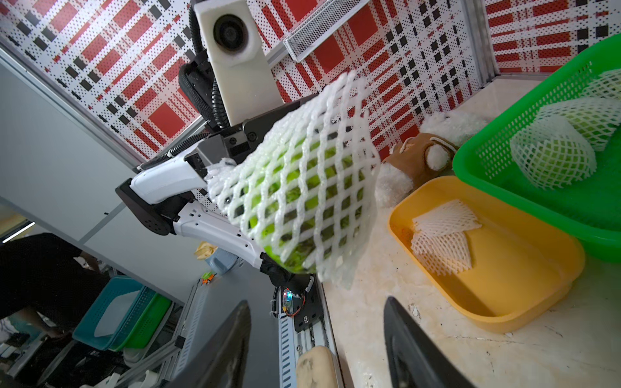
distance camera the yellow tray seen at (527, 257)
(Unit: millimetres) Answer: 322 mm.
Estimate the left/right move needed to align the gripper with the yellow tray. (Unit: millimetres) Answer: 315 mm to the right.
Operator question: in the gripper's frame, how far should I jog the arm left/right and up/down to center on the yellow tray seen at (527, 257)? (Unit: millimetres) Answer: 315 mm to the right and 139 mm down.
